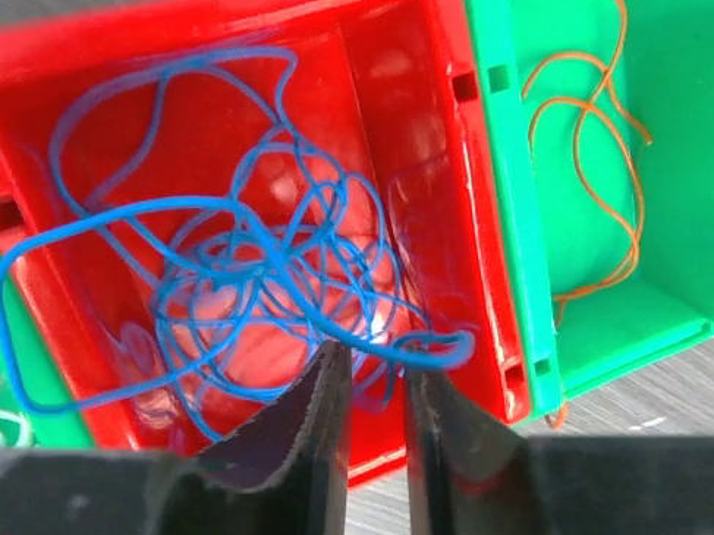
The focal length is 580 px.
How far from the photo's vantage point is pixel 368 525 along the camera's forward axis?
274mm

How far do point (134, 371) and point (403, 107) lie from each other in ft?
0.373

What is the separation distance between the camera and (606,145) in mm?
250

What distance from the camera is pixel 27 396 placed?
13.8 centimetres

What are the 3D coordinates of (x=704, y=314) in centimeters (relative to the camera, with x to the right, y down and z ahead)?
(15.3, 2.1, 24.3)

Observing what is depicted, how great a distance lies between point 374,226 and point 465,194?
0.073m

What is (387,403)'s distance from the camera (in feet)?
0.754

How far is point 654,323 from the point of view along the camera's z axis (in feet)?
0.806

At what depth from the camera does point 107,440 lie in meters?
0.146

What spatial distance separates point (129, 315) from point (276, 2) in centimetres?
12.3

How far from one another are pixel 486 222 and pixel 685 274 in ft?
0.464

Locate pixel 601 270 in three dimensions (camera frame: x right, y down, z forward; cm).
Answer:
(11.6, 0.1, 26.6)

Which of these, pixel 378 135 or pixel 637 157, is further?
pixel 637 157

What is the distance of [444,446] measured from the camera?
80 mm

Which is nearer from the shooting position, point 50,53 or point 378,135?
point 50,53

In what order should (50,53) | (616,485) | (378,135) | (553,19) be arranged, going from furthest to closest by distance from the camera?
(553,19), (378,135), (50,53), (616,485)

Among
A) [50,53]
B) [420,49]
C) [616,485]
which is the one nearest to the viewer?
[616,485]

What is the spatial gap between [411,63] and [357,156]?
0.208ft

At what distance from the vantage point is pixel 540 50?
0.748 feet

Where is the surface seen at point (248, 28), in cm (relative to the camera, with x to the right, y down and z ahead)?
(-2.4, -5.3, 13.1)

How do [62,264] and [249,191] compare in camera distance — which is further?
[249,191]

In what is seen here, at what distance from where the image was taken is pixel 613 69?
23.9cm

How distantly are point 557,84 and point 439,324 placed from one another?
113mm
